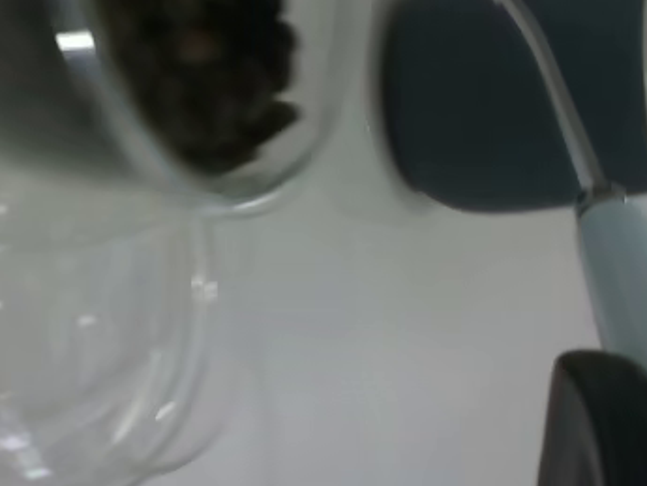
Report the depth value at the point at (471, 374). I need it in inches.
That's 18.5 in.
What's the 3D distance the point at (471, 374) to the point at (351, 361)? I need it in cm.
10.1 cm
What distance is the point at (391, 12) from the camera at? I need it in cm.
The camera is 40.3 cm from the point at (391, 12).
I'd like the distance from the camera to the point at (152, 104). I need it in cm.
It's 16.0 cm away.
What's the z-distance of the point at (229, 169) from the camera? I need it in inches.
Approximately 6.6 in.
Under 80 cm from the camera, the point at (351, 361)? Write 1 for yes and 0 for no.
1
